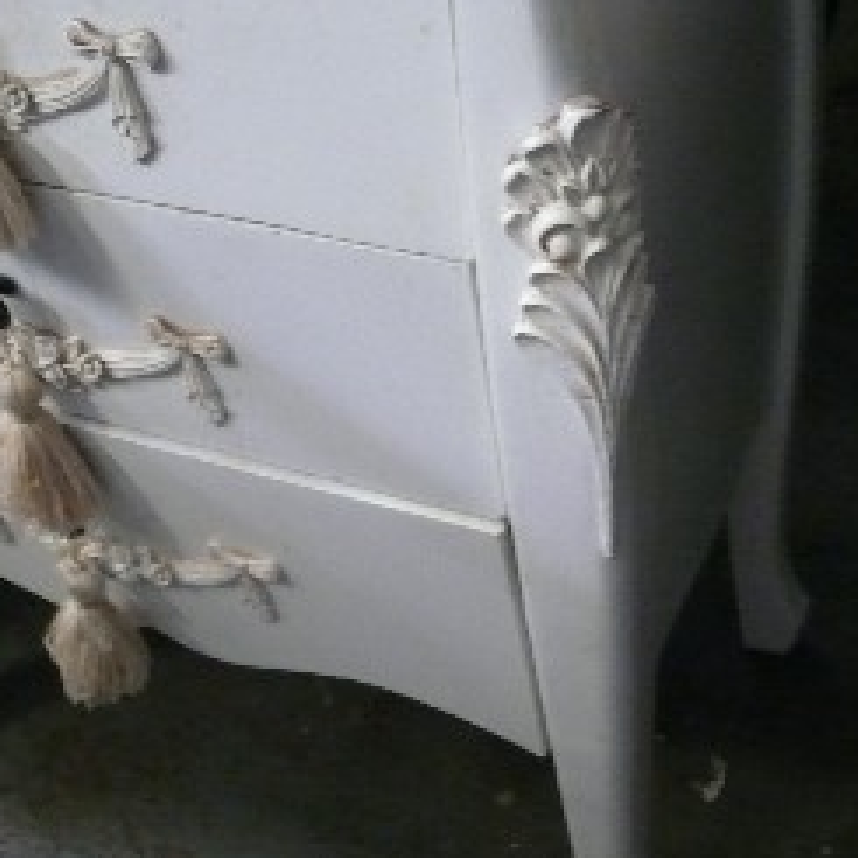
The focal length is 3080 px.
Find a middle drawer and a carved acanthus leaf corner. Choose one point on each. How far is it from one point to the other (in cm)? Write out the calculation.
Middle drawer: pixel (106, 281), depth ≈ 151.3 cm
Carved acanthus leaf corner: pixel (586, 264), depth ≈ 136.8 cm
Offset across the image ≈ 22.3 cm
Depth offset = 151.3 - 136.8 = 14.5 cm
Total distance = sqrt(offset across the image^2 + depth offset^2) = sqrt(22.3^2 + 14.5^2) = 26.6 cm
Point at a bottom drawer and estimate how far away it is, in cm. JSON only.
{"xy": [183, 513], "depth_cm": 165.0}
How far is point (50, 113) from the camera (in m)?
1.434
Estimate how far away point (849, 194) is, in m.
2.326
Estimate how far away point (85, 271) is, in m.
1.513
